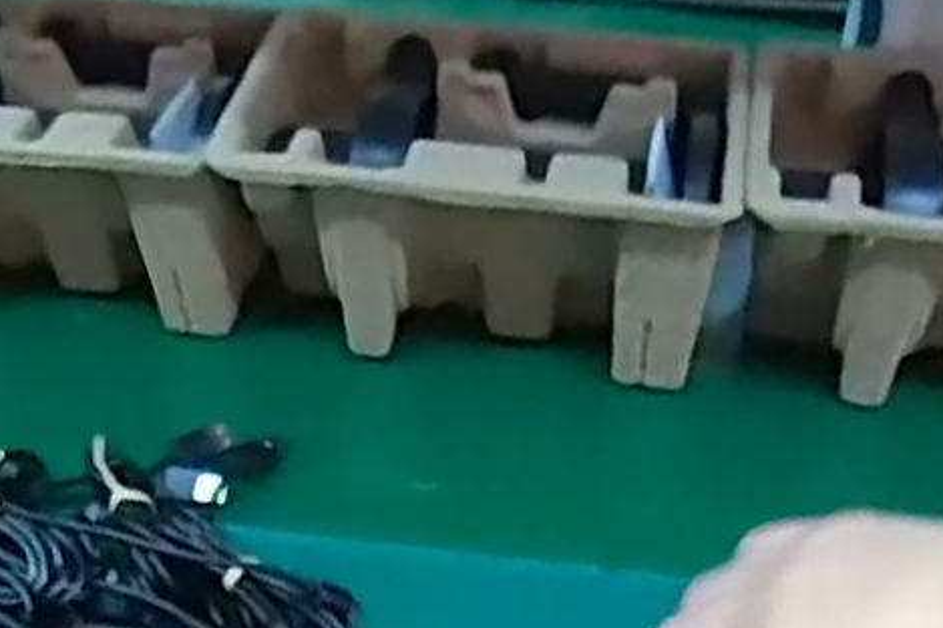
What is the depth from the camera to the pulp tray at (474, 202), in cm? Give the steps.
Edge pixels: (209, 163), (742, 205)
Physical span across the line of sight ≈ 25.1 cm
Span in pixels = √((742 − 209)² + (205 − 163)²) = 535 px
Focal length ≈ 1360 px
Distance = focal length × physical span / span in pixels = 1360 × 25.1 / 535 = 63.8 cm
